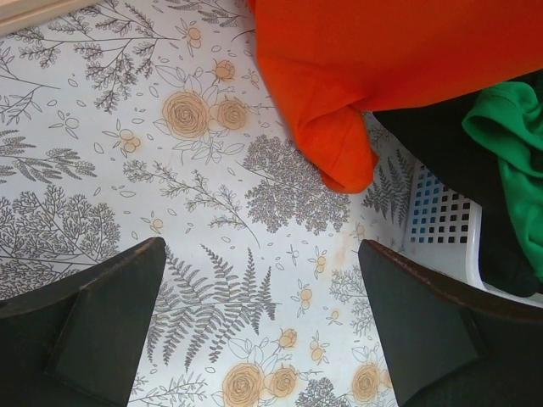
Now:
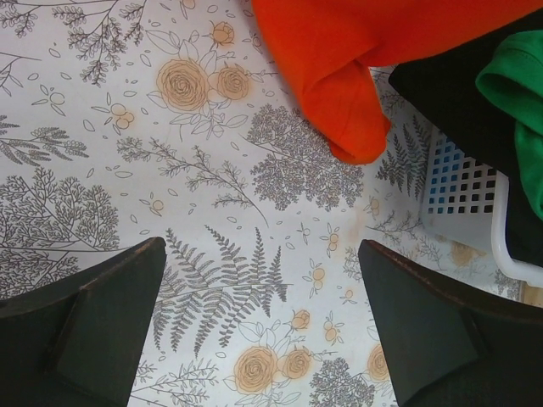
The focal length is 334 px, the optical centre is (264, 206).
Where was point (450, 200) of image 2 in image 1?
[431, 231]
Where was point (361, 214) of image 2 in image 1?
[347, 238]
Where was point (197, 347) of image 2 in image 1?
[187, 361]
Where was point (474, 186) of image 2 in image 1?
[451, 219]
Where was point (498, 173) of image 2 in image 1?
[472, 207]
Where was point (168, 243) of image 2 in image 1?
[165, 259]
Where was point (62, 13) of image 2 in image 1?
[82, 49]
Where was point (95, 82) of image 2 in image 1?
[107, 110]
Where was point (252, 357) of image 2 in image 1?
[240, 373]
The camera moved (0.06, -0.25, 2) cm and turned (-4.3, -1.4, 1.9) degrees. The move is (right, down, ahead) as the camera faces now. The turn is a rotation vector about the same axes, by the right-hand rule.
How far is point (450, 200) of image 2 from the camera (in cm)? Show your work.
In image 1: (431, 231)
Lens distortion: small
Corrected for the turn = (431, 231) rotated by (4.3, 1.4, -1.9) degrees = (441, 200)
Parallax in x = 441 − 450 = -9 px, too small to triangulate
Estimated depth ≈ 32.0 cm
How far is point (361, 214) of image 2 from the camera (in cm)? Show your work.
In image 1: (347, 238)
Lens distortion: small
Corrected for the turn = (347, 238) rotated by (4.3, 1.4, -1.9) degrees = (356, 210)
Parallax in x = 356 − 361 = -5 px, too small to triangulate
Estimated depth ≈ 33.0 cm
